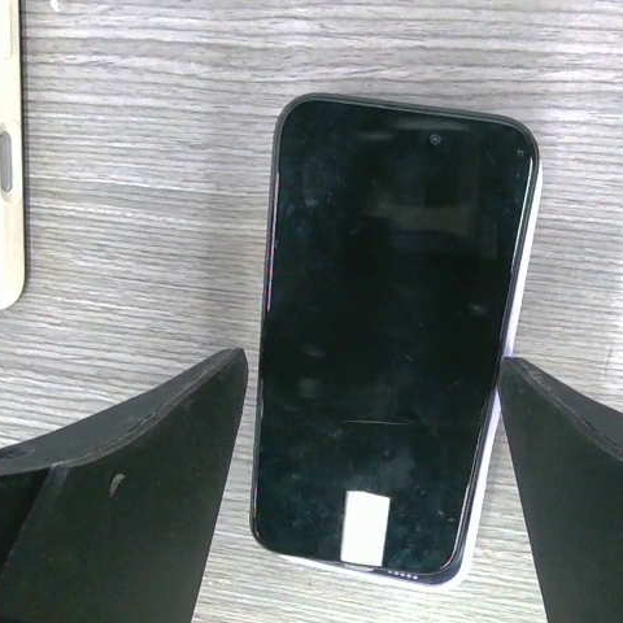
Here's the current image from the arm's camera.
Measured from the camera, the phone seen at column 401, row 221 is 14.2 centimetres away.
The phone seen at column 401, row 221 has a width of 7.2 centimetres.
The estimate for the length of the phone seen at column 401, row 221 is 15.0 centimetres.
